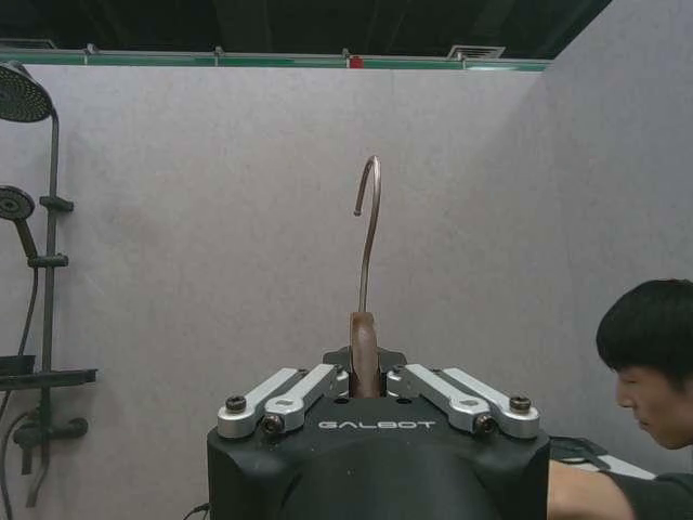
- closer one? the point at (492, 59) / the point at (670, 145)
= point at (670, 145)
- Which is nearest the camera out of the point at (122, 200) and the point at (532, 48)?
= point at (122, 200)
- For the point at (236, 102) and the point at (635, 151), whose distance to the camera is larger?
= point at (236, 102)
- What's the as-the-crow-flies distance from the point at (236, 102) to the point at (492, 59) in m? Just the number.
= 2.91
- Determine the distance from the point at (532, 48) to the point at (122, 200). Answer in m. Just the number.
= 3.70
- Could you tell me how far apart the point at (199, 179) and the point at (670, 145) really are in m? Just the number.
= 1.44
